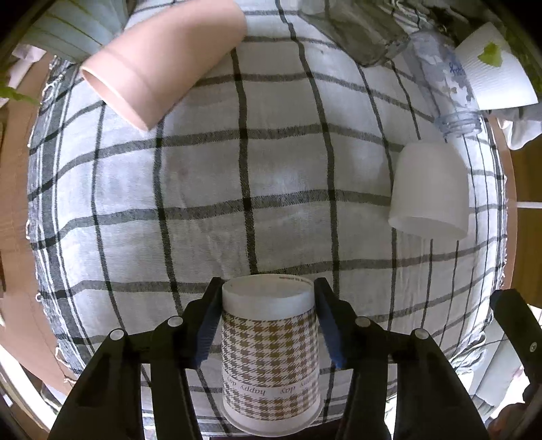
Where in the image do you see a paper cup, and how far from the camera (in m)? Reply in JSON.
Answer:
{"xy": [269, 352], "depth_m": 0.083}

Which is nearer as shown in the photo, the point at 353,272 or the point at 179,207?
the point at 179,207

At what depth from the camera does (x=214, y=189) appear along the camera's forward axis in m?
0.134

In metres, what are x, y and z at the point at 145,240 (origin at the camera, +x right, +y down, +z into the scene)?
(-0.087, 0.008, 0.130)

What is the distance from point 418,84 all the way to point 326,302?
258mm

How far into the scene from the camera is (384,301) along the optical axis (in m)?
0.159

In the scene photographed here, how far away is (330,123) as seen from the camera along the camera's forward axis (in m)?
0.142

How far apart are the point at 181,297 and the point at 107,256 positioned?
69 millimetres

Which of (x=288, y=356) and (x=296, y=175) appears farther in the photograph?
(x=296, y=175)

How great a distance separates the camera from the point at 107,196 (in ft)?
0.400

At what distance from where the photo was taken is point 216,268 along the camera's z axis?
0.138 m

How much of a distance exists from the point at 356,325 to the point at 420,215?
0.270ft

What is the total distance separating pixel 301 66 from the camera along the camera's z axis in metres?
0.136

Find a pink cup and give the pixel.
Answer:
(162, 64)

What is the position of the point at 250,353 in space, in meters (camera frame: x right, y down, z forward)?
(-0.009, 0.058, 0.084)

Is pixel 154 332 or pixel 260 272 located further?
pixel 260 272

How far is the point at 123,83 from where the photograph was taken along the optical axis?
6.5cm

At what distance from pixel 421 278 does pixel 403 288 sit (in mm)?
27

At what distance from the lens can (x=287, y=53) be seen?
133 millimetres
